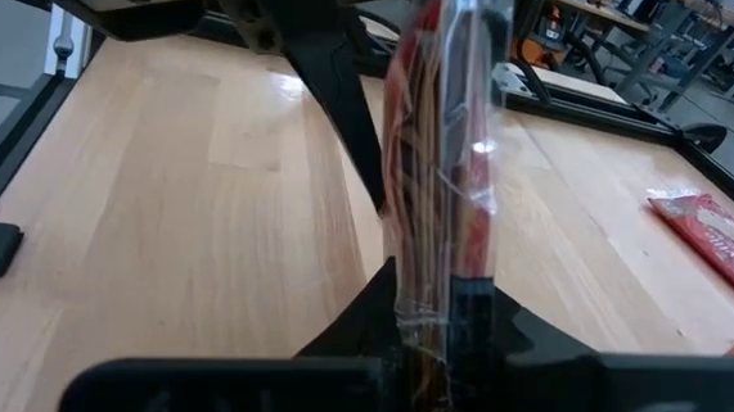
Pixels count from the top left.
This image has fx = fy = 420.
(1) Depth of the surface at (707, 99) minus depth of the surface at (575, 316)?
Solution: 426.3 centimetres
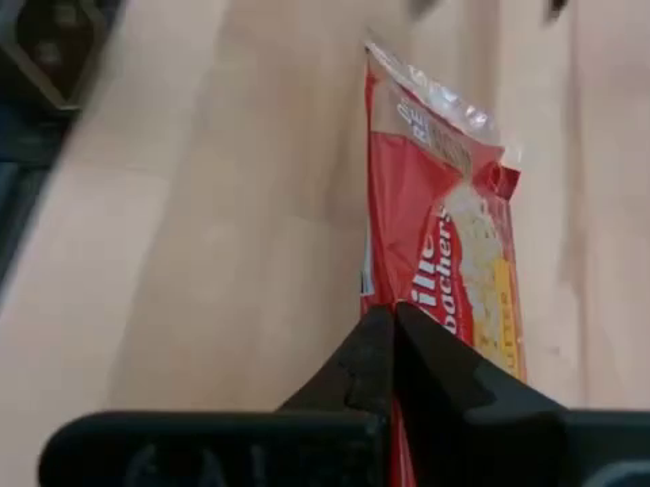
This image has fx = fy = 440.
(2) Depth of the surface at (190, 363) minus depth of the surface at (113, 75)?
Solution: -3.2 centimetres
